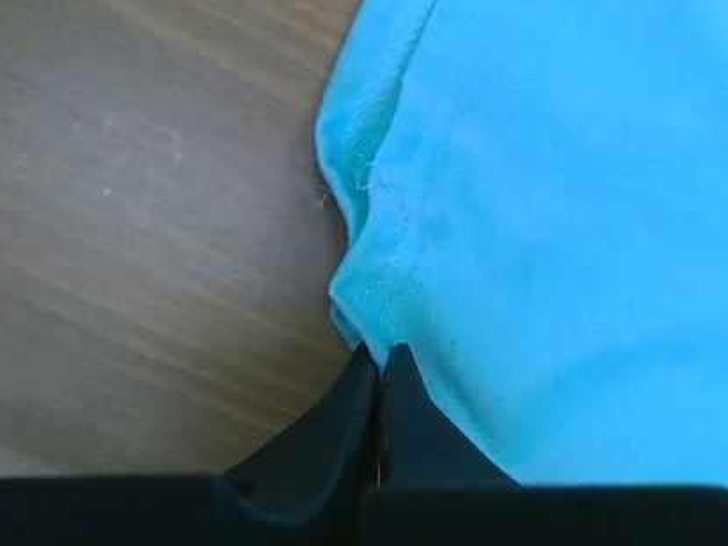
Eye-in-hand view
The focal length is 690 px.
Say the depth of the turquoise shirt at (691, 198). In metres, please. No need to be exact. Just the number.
0.18
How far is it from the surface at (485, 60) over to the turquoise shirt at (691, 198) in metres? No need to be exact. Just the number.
0.07
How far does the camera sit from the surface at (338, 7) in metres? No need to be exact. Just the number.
0.16
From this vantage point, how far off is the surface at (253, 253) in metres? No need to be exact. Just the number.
0.16
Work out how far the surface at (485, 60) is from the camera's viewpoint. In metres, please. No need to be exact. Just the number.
0.17
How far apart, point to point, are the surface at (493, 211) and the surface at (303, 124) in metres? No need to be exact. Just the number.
0.05
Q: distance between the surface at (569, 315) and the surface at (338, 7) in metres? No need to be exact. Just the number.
0.09
